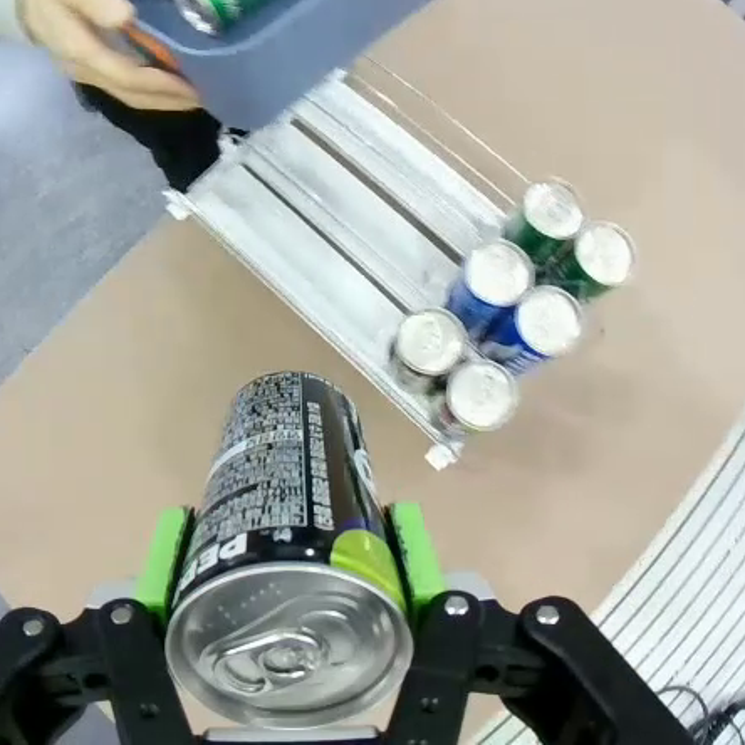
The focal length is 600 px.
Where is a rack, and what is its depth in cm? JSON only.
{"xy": [348, 203], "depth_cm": 59.4}
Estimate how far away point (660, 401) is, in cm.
52.8
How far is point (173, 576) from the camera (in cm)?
11.9
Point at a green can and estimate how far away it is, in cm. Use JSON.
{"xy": [549, 217], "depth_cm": 43.2}
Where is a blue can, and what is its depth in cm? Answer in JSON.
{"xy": [494, 282], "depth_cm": 42.6}
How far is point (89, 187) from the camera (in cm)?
164.2
